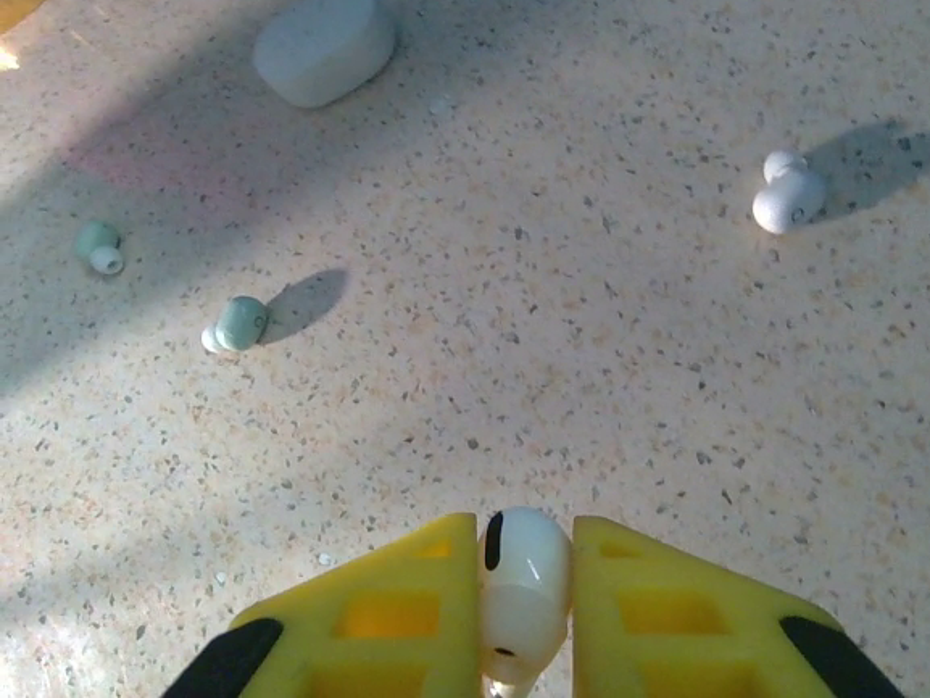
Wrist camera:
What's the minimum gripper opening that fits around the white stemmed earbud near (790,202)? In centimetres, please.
1.8

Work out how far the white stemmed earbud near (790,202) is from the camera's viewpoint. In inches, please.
7.2

